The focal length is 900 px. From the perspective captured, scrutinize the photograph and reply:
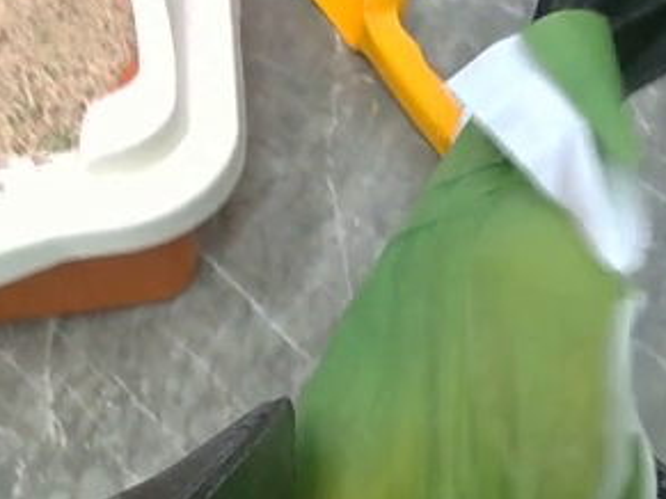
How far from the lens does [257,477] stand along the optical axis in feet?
0.41

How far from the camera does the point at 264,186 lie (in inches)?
20.22

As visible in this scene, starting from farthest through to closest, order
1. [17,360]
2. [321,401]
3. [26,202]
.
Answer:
[17,360]
[26,202]
[321,401]

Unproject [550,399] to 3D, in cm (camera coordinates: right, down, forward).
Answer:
(3.0, 2.1, 12.1)

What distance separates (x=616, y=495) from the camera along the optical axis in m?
0.11

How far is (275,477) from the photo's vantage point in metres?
0.14

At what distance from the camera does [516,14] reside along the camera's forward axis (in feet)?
1.97

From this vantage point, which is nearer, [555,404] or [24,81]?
[555,404]

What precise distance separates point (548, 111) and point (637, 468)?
0.218 ft

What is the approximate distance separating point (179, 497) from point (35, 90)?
1.529 ft

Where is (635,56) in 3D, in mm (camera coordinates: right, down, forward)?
(87, -56, 252)

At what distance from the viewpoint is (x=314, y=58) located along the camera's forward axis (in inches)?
22.75

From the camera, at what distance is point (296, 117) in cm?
54.6

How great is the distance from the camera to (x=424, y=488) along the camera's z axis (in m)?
0.12

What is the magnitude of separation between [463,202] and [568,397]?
4.3cm

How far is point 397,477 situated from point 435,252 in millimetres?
38

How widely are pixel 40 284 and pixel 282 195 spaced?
142 mm

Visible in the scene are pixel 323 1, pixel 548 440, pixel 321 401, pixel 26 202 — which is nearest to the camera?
pixel 548 440

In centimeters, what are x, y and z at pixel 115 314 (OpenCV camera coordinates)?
(-10.6, 3.3, 46.5)

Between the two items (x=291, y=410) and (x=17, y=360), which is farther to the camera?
(x=17, y=360)

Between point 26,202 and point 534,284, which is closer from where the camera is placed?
point 534,284

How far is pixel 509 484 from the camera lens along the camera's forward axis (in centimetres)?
11.8

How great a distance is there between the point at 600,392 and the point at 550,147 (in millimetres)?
45
